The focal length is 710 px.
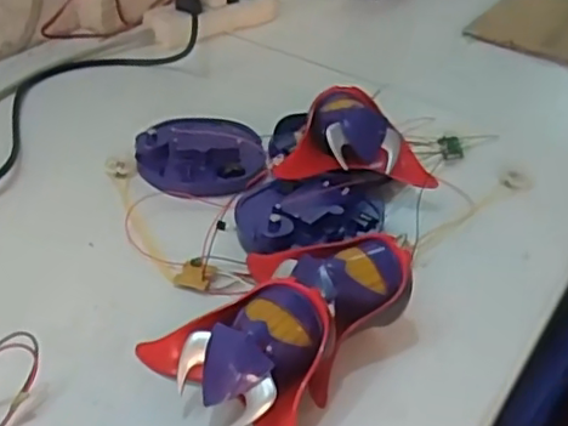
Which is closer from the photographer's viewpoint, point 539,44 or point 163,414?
point 163,414

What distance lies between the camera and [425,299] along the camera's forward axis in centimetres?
50.4

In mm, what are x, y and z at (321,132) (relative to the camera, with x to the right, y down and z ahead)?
(30, -65, 586)

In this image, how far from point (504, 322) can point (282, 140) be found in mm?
229

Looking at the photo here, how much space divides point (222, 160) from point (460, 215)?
19.7 centimetres

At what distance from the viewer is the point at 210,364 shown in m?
0.397

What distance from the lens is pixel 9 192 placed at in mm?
559

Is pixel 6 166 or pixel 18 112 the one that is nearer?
pixel 6 166

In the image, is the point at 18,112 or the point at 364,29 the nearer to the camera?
the point at 18,112

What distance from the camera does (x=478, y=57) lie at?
2.861 feet

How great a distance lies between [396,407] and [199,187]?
0.243 meters

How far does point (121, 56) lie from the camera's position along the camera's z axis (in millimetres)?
779

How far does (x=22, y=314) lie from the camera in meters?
0.458

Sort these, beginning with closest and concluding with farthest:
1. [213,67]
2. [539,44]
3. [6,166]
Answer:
1. [6,166]
2. [213,67]
3. [539,44]

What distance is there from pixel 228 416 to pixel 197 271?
124mm

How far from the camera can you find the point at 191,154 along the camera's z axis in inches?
23.26

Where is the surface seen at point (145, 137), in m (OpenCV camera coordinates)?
(-0.116, -0.063, 0.596)

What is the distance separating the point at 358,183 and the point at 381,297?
0.481 feet

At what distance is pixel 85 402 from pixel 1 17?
484mm

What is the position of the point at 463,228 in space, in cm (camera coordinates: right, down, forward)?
(14.0, 1.3, 56.8)

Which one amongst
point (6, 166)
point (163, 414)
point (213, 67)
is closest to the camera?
point (163, 414)

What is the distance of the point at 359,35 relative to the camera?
0.917 meters

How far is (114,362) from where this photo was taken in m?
0.437
